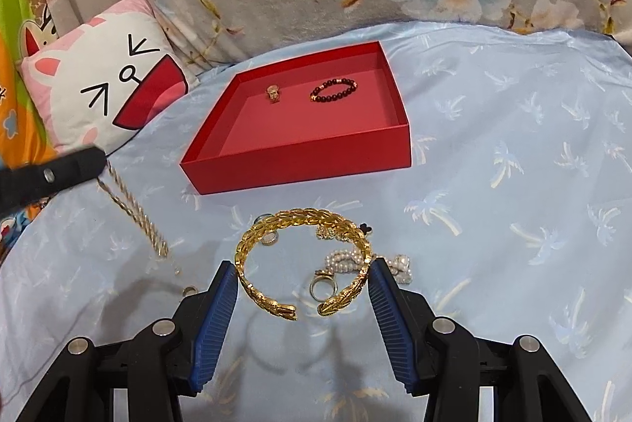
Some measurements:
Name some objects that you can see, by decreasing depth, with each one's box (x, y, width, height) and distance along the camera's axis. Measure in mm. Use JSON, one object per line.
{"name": "red box", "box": [180, 42, 231, 153], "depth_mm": 412}
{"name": "pearl bracelet", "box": [324, 249, 88, 35], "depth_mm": 229}
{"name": "gold ring", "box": [309, 270, 29, 33], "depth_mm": 221}
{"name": "gold ring", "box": [234, 209, 138, 111], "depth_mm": 145}

